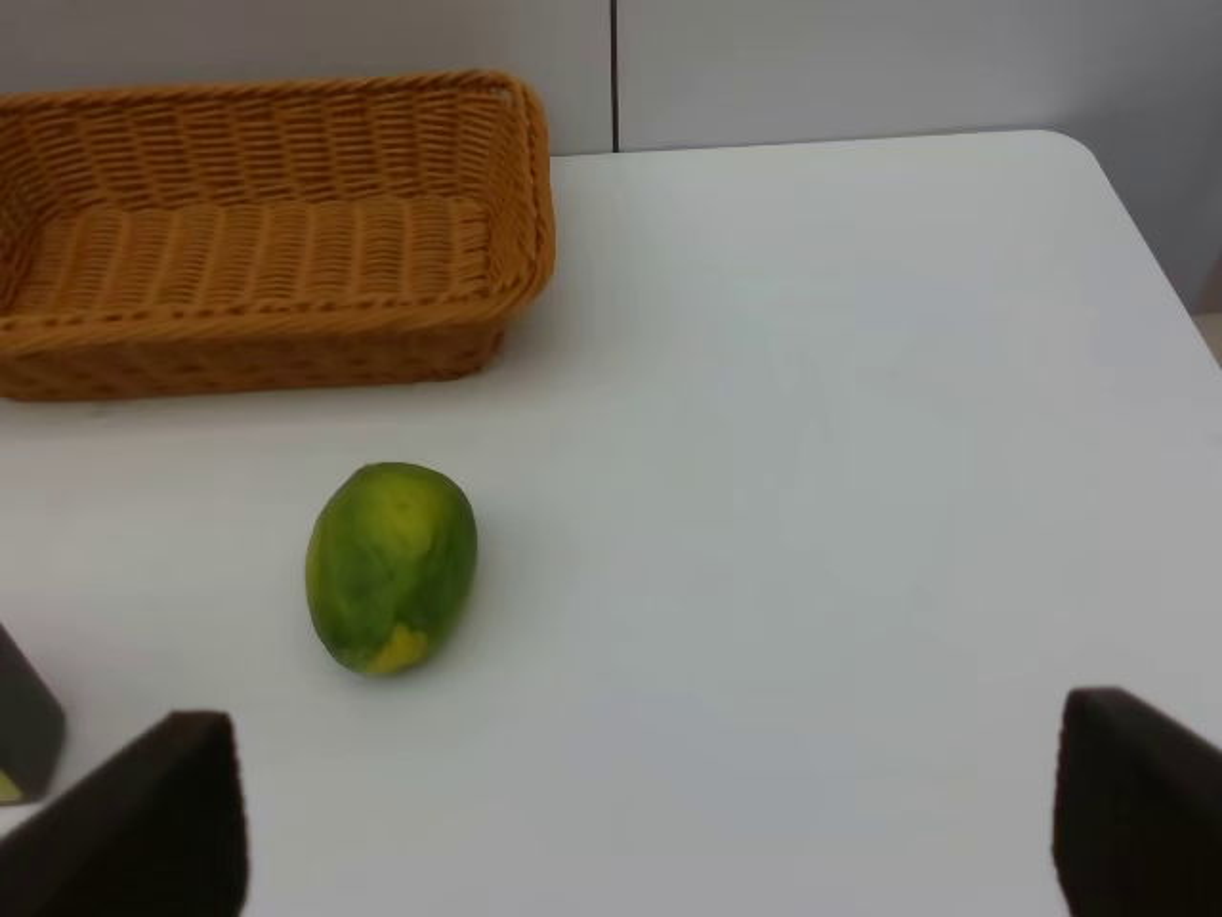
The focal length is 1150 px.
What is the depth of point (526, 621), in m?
0.453
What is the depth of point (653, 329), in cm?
57.7
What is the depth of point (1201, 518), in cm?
48.3
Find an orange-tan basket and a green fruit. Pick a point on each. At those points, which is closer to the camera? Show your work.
Orange-tan basket: at (268, 230), depth ≈ 62.3 cm
Green fruit: at (392, 566), depth ≈ 40.7 cm
Comparison: 40.7 < 62.3
Closer: green fruit
